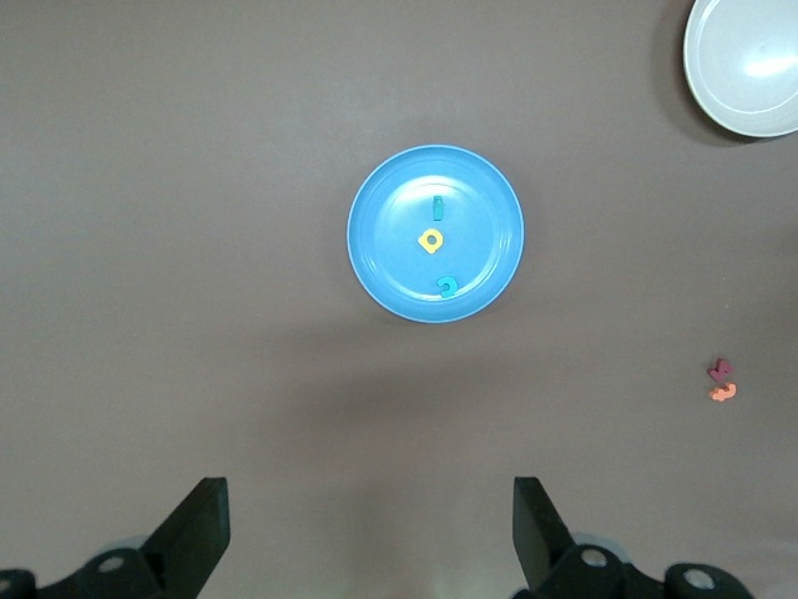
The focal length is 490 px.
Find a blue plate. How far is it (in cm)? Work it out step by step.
Location: (437, 219)
Edge pixels: (435, 145), (435, 322)
Span in the image = 322 - 145 = 177 px
Actual span ≈ 19.7 cm
Distance from the camera = focal length × actual span / span in the image = 490 × 19.7 / 177 = 54.5 cm
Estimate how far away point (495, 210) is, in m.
0.547
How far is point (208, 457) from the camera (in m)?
0.601
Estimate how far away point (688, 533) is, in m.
0.644
